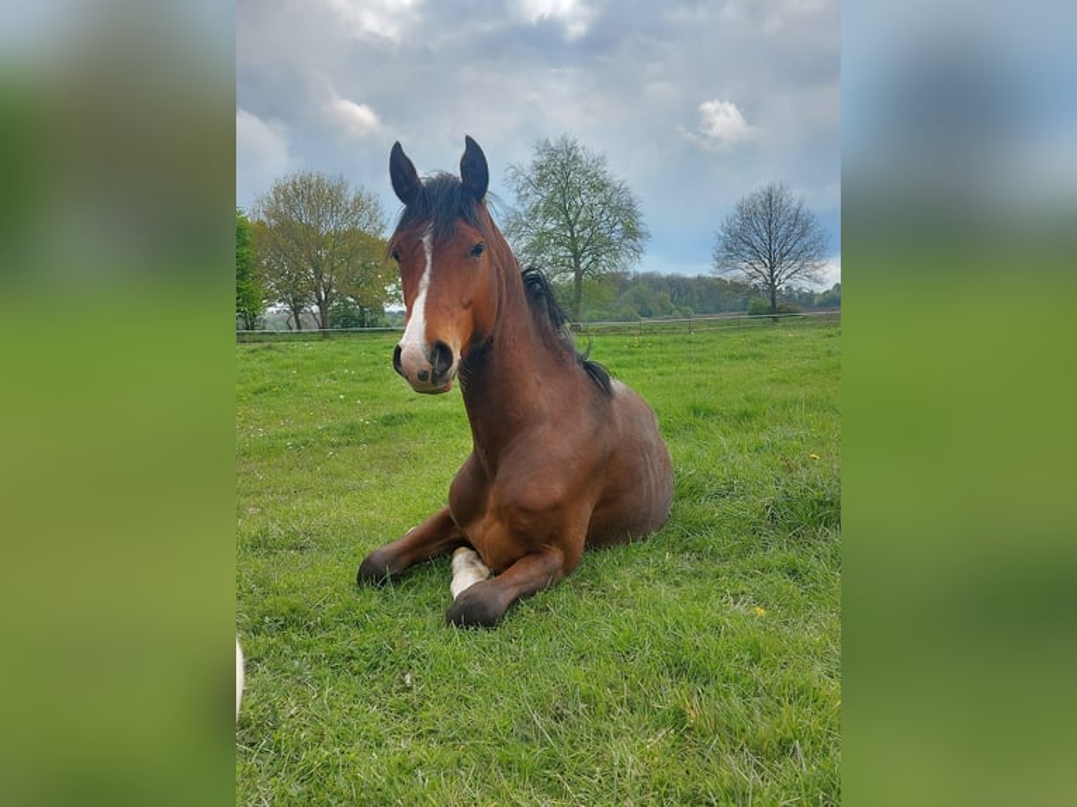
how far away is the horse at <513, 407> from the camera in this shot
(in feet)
around 5.7 feet
